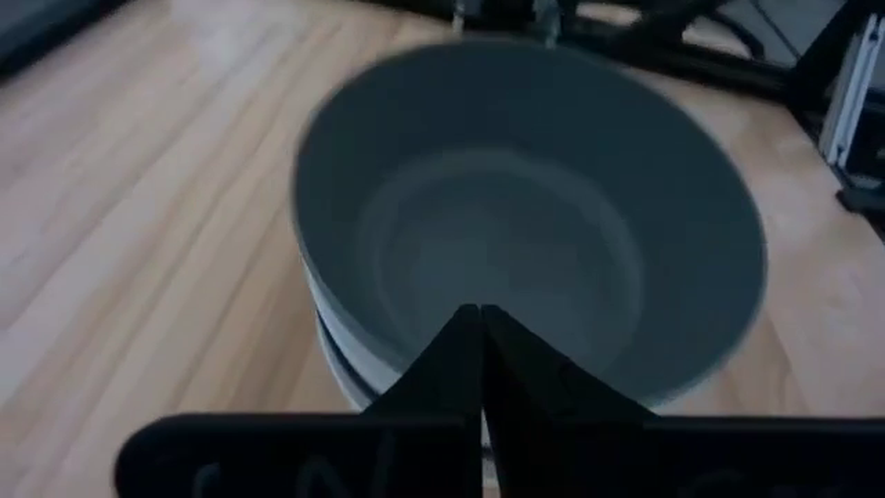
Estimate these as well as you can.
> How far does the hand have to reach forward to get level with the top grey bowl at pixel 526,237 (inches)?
4.2in.
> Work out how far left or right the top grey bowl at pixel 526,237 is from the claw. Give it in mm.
Right by 28mm.
